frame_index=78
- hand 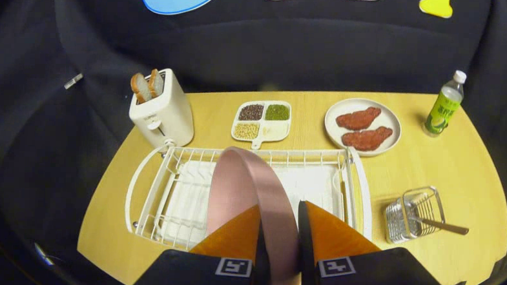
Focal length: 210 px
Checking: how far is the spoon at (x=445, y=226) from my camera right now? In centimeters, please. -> 19.9cm
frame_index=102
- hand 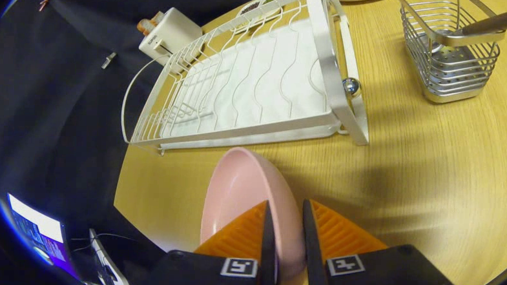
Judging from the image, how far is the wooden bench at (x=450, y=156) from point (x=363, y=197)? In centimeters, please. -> 9.8cm
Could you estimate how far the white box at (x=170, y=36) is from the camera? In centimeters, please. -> 45.1cm
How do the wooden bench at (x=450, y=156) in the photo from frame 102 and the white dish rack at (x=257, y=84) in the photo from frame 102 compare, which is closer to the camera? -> the wooden bench
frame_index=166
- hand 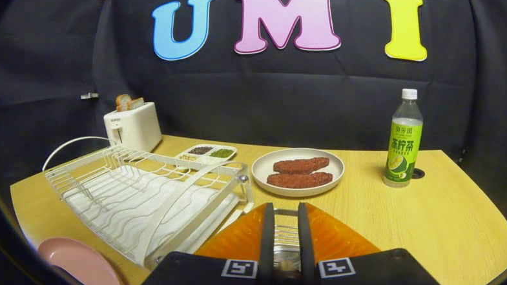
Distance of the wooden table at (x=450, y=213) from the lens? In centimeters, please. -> 21.5cm
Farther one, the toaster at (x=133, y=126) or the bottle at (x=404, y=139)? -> the toaster
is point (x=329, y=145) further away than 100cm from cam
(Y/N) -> N
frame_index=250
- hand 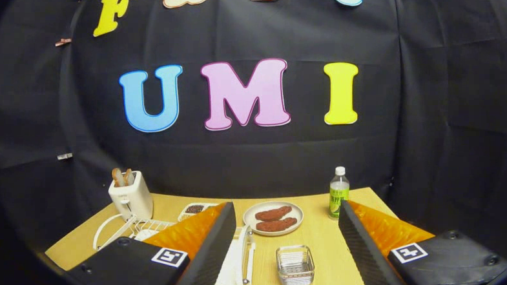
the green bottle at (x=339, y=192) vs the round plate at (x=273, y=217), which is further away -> the round plate
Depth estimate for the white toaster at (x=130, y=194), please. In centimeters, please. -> 61.3cm
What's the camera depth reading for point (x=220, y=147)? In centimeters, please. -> 87.6cm
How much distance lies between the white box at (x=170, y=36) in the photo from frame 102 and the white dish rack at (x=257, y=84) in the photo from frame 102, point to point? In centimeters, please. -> 33.3cm
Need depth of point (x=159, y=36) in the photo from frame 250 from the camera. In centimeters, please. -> 76.6cm
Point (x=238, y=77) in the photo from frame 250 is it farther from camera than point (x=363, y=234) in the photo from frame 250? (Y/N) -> Y
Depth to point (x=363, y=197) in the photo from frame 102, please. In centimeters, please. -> 17.6cm
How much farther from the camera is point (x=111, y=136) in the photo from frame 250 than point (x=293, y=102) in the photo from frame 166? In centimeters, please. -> 22.9cm
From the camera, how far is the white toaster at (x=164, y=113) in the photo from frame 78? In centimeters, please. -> 46.5cm
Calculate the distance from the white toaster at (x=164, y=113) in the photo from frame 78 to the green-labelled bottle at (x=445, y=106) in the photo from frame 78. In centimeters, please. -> 66.1cm
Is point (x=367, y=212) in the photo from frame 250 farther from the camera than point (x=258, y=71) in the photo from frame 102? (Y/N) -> N
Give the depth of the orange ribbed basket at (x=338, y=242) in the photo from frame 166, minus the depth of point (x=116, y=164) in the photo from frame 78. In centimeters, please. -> -47.4cm
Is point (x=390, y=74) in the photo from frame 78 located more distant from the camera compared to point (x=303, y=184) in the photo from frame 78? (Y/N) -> Y
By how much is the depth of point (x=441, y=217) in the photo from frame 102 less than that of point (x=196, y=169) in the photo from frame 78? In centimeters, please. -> 37.0cm
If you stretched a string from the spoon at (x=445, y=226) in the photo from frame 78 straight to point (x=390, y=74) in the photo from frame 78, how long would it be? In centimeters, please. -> 62.4cm
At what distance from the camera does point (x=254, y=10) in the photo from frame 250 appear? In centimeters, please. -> 73.6cm
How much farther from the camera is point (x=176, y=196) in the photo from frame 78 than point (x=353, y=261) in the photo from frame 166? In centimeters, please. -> 38.0cm
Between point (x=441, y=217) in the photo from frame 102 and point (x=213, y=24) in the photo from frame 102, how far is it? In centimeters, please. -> 81.0cm
